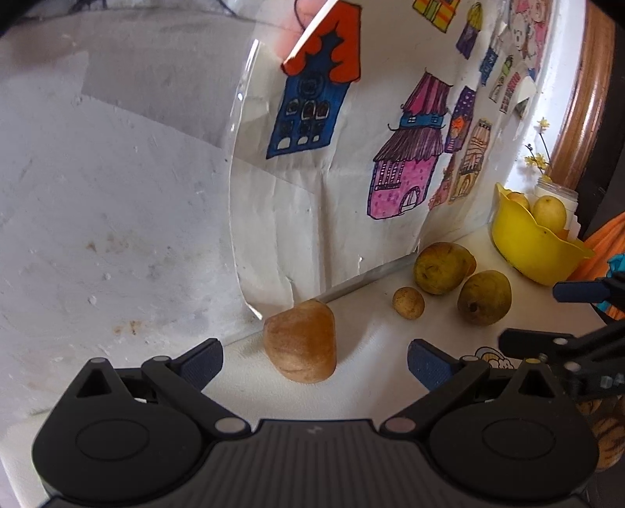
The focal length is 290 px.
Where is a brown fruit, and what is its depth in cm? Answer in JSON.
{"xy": [300, 341], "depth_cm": 14.5}
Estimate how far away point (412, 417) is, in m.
0.061
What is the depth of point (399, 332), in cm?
22.5
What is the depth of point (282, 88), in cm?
10.0
